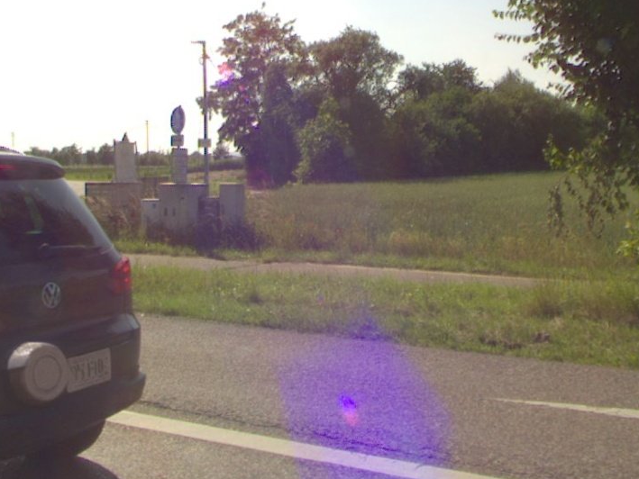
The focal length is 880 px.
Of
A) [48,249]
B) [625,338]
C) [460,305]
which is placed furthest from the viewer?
[460,305]

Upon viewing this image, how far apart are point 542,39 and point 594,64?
1117 mm

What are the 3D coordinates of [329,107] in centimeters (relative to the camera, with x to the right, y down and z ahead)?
(51, -688, 4756)

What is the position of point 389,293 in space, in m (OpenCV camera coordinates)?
(0.89, 0.66, 11.55)

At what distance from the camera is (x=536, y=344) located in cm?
835

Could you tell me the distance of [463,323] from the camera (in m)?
9.45

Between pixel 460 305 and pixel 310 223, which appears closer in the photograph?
pixel 460 305

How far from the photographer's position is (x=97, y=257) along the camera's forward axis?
4.13 metres

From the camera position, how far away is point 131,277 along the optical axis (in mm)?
4516

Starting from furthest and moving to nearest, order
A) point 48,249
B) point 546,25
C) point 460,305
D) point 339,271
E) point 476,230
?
point 476,230 → point 339,271 → point 460,305 → point 546,25 → point 48,249

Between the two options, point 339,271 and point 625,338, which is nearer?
point 625,338

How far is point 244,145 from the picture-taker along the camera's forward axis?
71697mm

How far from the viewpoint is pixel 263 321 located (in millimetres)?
9348

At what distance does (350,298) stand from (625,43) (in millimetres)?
4412

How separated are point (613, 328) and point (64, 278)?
21.6 feet

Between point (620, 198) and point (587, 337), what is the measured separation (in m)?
1.63

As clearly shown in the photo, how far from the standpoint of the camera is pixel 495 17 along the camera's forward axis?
33.6 feet

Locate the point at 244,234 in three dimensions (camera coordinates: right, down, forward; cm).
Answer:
(-155, -10, 1818)

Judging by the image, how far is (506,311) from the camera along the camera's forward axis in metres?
9.97

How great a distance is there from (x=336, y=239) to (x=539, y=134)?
1805 inches

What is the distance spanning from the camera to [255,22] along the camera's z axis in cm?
7209

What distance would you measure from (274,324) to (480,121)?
49879mm

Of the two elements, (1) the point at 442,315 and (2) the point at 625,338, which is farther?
(1) the point at 442,315
